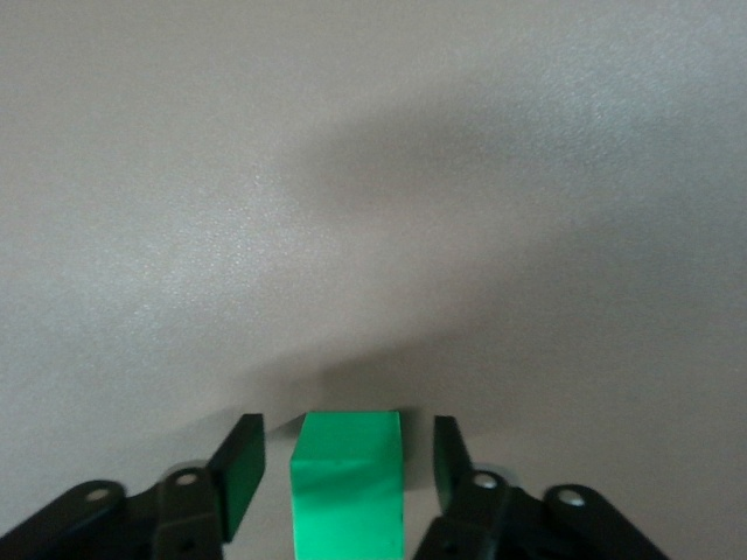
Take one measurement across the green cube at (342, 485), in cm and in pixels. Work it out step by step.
Actual span ≈ 3.4 cm
Edge pixels: (291, 486), (403, 485)
Apparent span = √((403 - 291)² + (486 - 485)²) = 112 px
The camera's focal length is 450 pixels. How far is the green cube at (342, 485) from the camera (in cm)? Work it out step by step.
Distance from the camera = focal length · actual span / apparent span = 450 · 3.4 / 112 = 13.7 cm
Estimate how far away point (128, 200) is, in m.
0.16
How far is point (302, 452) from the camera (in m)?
0.14
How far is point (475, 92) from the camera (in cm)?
15.0
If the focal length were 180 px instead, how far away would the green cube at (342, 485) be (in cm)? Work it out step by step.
Distance from the camera = focal length · actual span / apparent span = 180 · 3.4 / 112 = 5.5 cm
